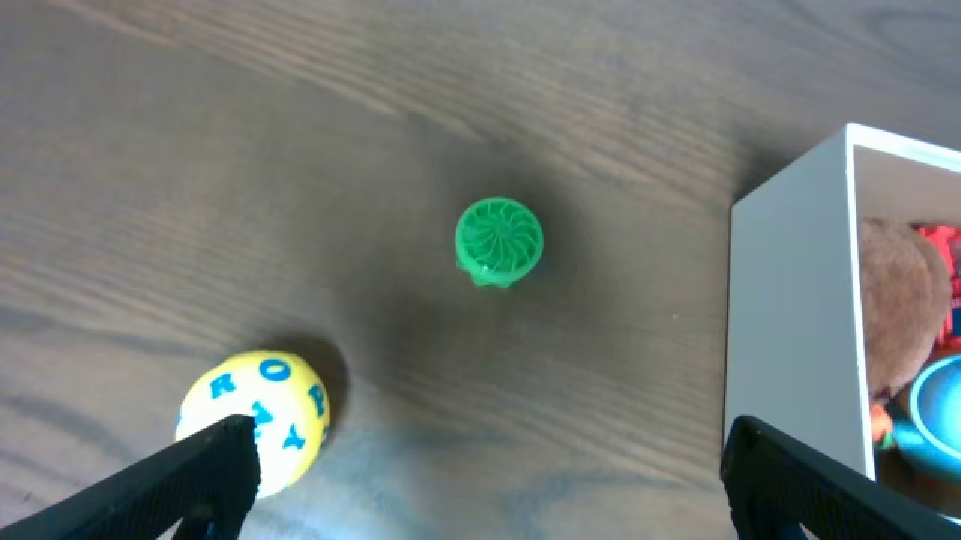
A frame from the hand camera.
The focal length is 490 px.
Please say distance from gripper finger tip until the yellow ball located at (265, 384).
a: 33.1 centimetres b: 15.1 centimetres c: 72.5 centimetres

b

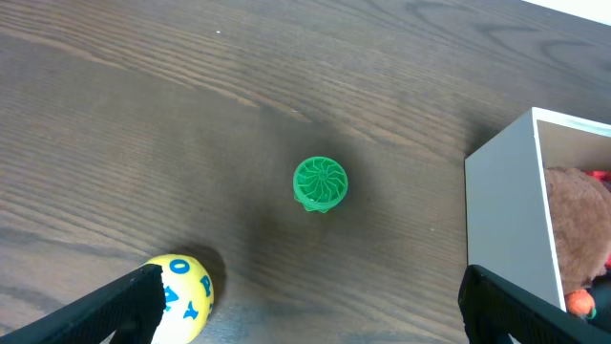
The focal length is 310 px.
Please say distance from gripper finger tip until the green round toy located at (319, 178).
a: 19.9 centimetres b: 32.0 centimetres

a

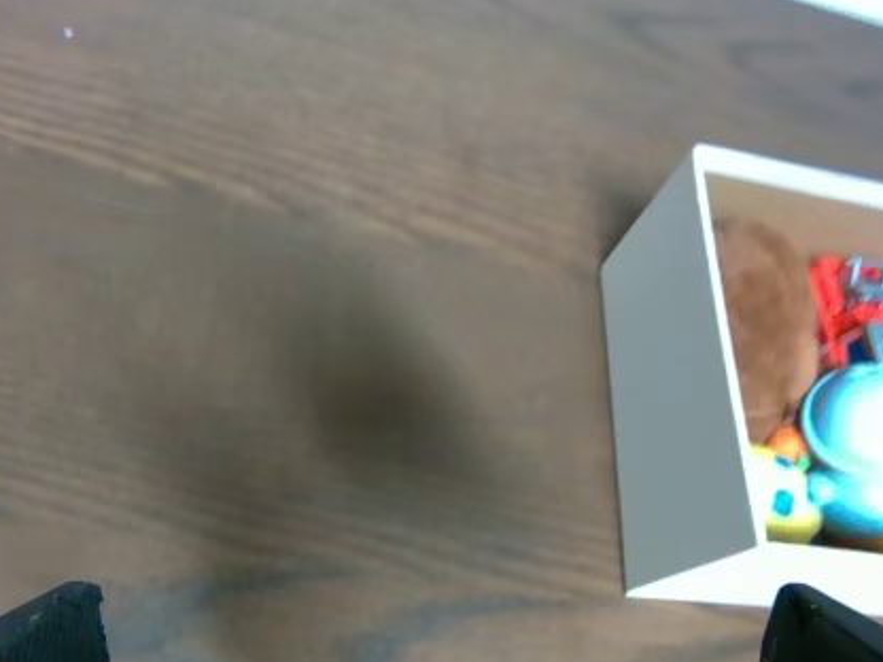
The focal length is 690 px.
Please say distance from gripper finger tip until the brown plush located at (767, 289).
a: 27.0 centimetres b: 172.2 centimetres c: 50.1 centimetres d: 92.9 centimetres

a

